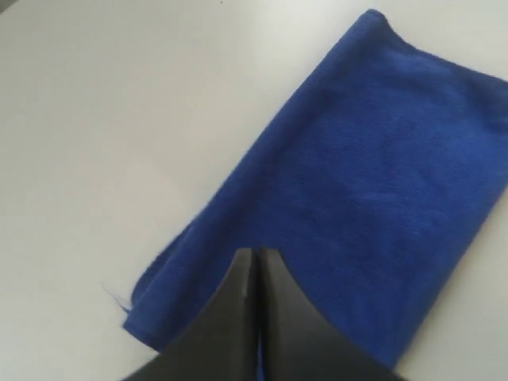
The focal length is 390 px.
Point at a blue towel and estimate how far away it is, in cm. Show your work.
Location: (375, 178)
Edges: (241, 161), (443, 285)
Span in the image = sqrt((443 - 241)^2 + (285 - 161)^2) = 237 px
Physical span: about 16.2 cm
Distance from the camera = focal length * physical span / span in the image = 390 * 16.2 / 237 = 26.7 cm
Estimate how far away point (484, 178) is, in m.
0.280
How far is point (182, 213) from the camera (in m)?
0.303
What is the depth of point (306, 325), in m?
0.076
